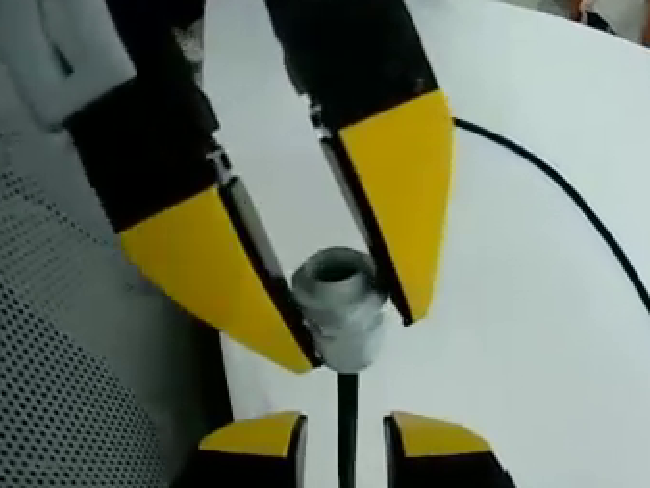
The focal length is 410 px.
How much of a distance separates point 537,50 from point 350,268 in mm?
528

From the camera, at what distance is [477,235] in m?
0.266

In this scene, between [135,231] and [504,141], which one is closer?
[135,231]

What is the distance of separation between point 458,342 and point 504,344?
32 mm

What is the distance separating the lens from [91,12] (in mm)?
53

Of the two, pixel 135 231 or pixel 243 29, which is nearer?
pixel 135 231

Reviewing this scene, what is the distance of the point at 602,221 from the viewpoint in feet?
0.973

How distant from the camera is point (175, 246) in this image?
0.068 metres

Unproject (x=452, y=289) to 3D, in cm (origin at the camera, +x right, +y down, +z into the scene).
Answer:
(7.9, 2.8, 24.1)

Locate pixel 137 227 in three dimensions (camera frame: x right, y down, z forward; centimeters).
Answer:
(-3.3, -0.3, 6.6)

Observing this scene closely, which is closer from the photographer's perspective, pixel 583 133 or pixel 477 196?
pixel 477 196

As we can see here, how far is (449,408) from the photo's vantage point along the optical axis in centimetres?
20.2

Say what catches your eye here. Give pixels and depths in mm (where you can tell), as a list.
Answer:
- thin black cable (347,439)
- gland (335,306): 85 mm

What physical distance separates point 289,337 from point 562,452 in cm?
21.5

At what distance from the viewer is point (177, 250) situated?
0.224 ft

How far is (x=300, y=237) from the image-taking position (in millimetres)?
246

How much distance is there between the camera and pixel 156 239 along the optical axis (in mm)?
67

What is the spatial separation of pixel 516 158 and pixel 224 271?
0.316 metres
